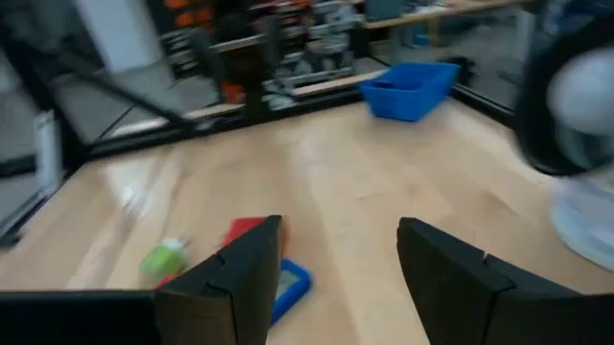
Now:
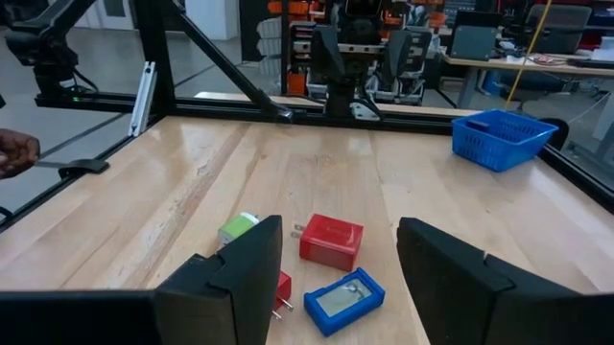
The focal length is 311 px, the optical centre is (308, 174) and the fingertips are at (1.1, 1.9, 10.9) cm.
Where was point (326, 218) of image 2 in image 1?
[250, 220]
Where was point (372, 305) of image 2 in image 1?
[301, 291]
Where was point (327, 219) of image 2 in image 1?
[249, 221]
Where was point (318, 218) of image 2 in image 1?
[241, 221]
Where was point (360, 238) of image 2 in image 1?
[287, 228]
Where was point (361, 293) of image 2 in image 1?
[289, 284]
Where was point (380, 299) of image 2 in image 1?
[306, 284]
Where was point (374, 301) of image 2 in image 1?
[302, 287]
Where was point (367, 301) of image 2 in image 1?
[296, 288]
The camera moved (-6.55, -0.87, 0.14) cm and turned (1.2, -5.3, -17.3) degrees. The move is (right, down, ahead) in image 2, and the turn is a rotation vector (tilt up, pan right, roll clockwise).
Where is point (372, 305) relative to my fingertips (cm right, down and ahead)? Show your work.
Same point in image 1: (301, 291)
Lens distortion: small
Without the rotation = (301, 291) rotated by (-1.2, 5.3, 17.3) degrees = (294, 295)
Parallax in x = 294 - 372 = -78 px
Pixels from centre = 294 - 308 = -14 px
Depth = (focal length × move right - pixels from centre × move ahead) / parallax = (311 × (-6.55) - (-14) × 0.14) / (-78) = (-2037.05 - (-1.96)) / (-78) = -2035.09 / (-78) = 26.1 cm
Right of the camera = (x - centre x) × depth / focal length = (372 - 308) × 26.1 / 311 = 5.4 cm
Down from the camera = (y - centre y) × depth / focal length = (305 - 174) × 26.1 / 311 = 11.0 cm
Offset = (right, down, depth) - fingertips = (5.4, 11.0, 26.1) - (1.1, 1.9, 10.9) = (4.3, 9.1, 15.2) cm
Between the fingers? no
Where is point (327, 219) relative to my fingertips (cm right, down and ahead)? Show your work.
Same point in image 1: (249, 221)
Lens distortion: small
Without the rotation = (249, 221) rotated by (-1.2, 5.3, 17.3) degrees = (266, 212)
Parallax in x = 266 - 327 = -61 px
Pixels from centre = 266 - 308 = -42 px
Depth = (focal length × move right - pixels from centre × move ahead) / parallax = (311 × (-6.55) - (-42) × 0.14) / (-61) = (-2037.05 - (-5.88)) / (-61) = -2031.17 / (-61) = 33.3 cm
Right of the camera = (x - centre x) × depth / focal length = (327 - 308) × 33.3 / 311 = 2.0 cm
Down from the camera = (y - centre y) × depth / focal length = (219 - 174) × 33.3 / 311 = 4.8 cm
Offset = (right, down, depth) - fingertips = (2.0, 4.8, 33.3) - (1.1, 1.9, 10.9) = (0.9, 2.9, 22.4) cm
Between the fingers? no
